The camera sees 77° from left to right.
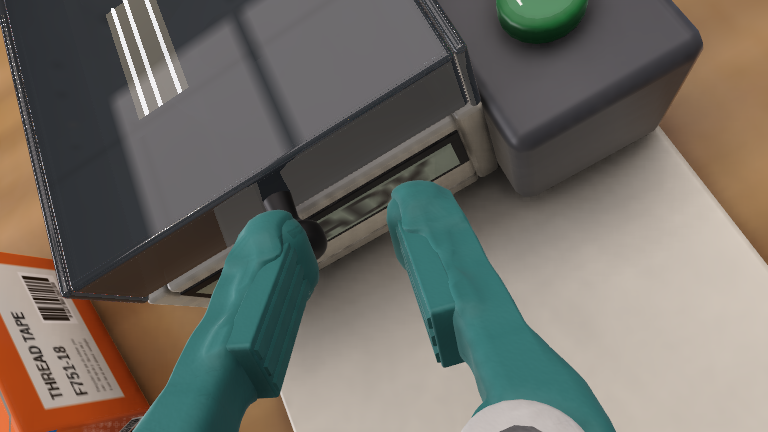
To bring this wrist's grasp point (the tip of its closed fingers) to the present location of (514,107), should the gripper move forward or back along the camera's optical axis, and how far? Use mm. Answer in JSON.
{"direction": "forward", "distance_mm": 31}

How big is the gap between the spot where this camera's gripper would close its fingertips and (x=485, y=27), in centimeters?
8.9

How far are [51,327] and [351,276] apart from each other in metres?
0.154

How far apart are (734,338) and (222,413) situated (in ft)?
0.602

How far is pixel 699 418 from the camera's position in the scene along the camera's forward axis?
0.580 ft

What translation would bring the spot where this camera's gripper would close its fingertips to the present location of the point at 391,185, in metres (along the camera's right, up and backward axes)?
(0.011, 0.016, -0.054)

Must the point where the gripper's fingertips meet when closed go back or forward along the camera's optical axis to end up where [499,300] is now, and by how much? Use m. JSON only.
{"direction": "back", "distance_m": 0.038}

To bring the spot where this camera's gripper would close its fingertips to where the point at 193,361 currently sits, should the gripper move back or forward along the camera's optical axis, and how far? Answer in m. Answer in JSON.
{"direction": "back", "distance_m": 0.034}

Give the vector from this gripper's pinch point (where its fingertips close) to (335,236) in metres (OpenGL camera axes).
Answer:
(-0.012, -0.004, -0.076)

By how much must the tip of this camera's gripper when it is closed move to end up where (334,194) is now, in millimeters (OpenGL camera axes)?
(-9, 12, -45)

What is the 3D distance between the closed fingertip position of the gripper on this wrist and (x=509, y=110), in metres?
0.069

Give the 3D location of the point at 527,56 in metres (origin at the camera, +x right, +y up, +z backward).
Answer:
(0.046, 0.051, -0.156)

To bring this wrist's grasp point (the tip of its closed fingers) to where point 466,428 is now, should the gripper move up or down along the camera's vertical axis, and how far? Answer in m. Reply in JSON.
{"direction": "down", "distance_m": 0.024}

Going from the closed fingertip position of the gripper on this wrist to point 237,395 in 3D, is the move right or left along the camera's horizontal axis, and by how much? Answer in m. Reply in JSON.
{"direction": "left", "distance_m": 0.019}

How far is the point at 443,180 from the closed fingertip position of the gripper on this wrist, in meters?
0.087

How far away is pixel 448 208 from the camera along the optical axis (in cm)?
10.6

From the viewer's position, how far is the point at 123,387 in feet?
0.821

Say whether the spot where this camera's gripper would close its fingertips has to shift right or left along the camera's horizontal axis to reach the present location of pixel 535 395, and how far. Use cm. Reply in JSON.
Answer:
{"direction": "right", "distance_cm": 3.0}

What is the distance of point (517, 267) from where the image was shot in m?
0.208

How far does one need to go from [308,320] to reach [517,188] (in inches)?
4.46
